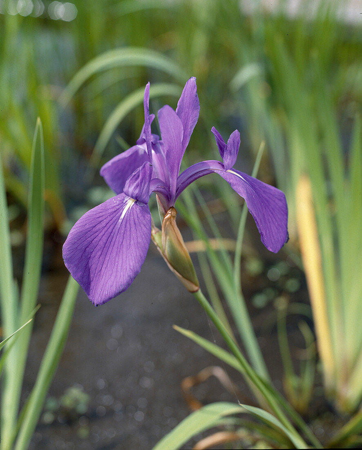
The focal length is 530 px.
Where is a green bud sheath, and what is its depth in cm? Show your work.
Pixel: (177, 252)
Edge pixels: (165, 214), (191, 291)
Apparent size = √((191 − 165)² + (291 − 214)²) = 81 px
Physical size ≈ 4.3 cm
Depth = focal length × physical size / apparent size = 530 × 4.3 / 81 = 28.1 cm
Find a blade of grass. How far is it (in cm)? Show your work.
Pixel: (313, 275)
Edge pixels: (301, 178), (330, 386)
Apparent size = √((330 − 301)² + (386 − 178)²) = 210 px
Physical size ≈ 19.1 cm
Depth = focal length × physical size / apparent size = 530 × 19.1 / 210 = 48.2 cm
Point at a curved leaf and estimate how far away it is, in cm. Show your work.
Pixel: (121, 61)
Edge pixels: (64, 89), (168, 58)
Apparent size = √((168 − 64)² + (89 − 58)²) = 109 px
Physical size ≈ 11.5 cm
Depth = focal length × physical size / apparent size = 530 × 11.5 / 109 = 55.9 cm
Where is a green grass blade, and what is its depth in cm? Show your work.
Pixel: (227, 289)
Edge pixels: (184, 192), (268, 378)
Apparent size = √((268 − 184)² + (378 − 192)²) = 204 px
Physical size ≈ 14.8 cm
Depth = focal length × physical size / apparent size = 530 × 14.8 / 204 = 38.5 cm
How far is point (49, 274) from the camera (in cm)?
62.4
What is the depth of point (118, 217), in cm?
26.6
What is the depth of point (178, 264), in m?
0.29
